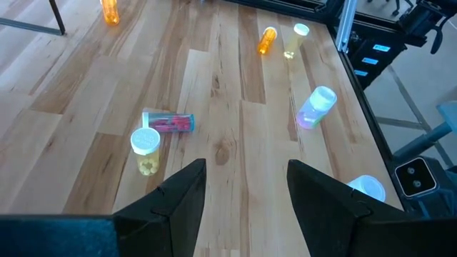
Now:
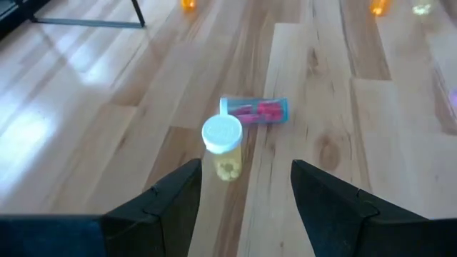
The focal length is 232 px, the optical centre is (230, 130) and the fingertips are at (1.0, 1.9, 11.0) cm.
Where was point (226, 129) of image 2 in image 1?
[148, 138]
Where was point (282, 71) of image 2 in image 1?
[192, 91]
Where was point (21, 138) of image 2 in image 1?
out of view
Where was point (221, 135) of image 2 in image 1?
[145, 142]
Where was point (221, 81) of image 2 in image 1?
[142, 95]
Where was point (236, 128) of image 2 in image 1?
[156, 137]
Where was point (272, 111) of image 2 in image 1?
[183, 123]
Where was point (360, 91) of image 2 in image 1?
[245, 110]
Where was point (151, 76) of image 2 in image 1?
[75, 86]
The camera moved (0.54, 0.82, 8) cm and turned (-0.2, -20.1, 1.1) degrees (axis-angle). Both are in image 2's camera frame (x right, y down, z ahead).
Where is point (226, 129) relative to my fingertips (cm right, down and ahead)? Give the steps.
In image 1: (148, 138)
Lens distortion: small
Without the rotation = (148, 138) rotated by (0.2, 20.1, -1.1) degrees = (233, 137)
Disparity in y = 137 − 129 = 8 px, too small to triangulate
Estimated depth ≈ 15.2 cm
Right of the camera = (x − centre x) × depth ÷ focal length = (226 − 230) × 15.2 ÷ 232 = -0.3 cm
Down from the camera = (y − centre y) × depth ÷ focal length = (129 − 130) × 15.2 ÷ 232 = -0.1 cm
From the fingertips = (right, down, depth) − fingertips = (-0.3, -0.1, 15.2) − (1.0, 1.9, 11.0) = (-1.3, -2.0, 4.2) cm
Between the fingers? no
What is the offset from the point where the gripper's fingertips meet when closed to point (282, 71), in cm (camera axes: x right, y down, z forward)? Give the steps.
In image 1: (192, 91)
Lens distortion: small
Without the rotation = (192, 91) rotated by (0.2, 20.1, -1.1) degrees = (273, 90)
Disparity in y = 90 − 71 = 19 px
Pixels from centre = 90 − 130 = -40 px
Depth = (focal length × move down − pixels from centre × move ahead) ÷ disparity = (232 × 0.82 − (-40) × 8) ÷ 19 = (190.24 − (-320)) ÷ 19 = 510.24 ÷ 19 = 26.9 cm
Right of the camera = (x − centre x) × depth ÷ focal length = (282 − 230) × 26.9 ÷ 232 = 6.0 cm
Down from the camera = (y − centre y) × depth ÷ focal length = (71 − 130) × 26.9 ÷ 232 = -6.8 cm
From the fingertips = (right, down, depth) − fingertips = (6.0, -6.8, 26.9) − (1.0, 1.9, 11.0) = (5.0, -8.7, 15.9) cm
Between the fingers? no
